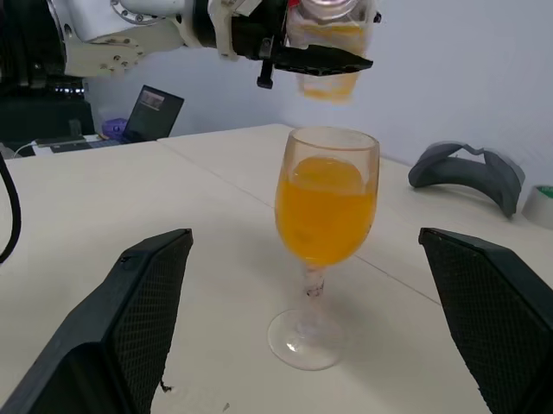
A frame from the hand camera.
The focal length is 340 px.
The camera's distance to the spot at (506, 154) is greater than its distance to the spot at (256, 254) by 0.183m.
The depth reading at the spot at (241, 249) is 0.386m.
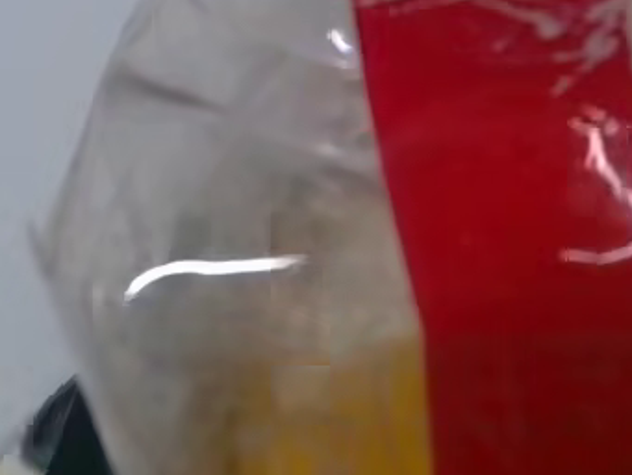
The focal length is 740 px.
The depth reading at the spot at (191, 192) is 0.191m.
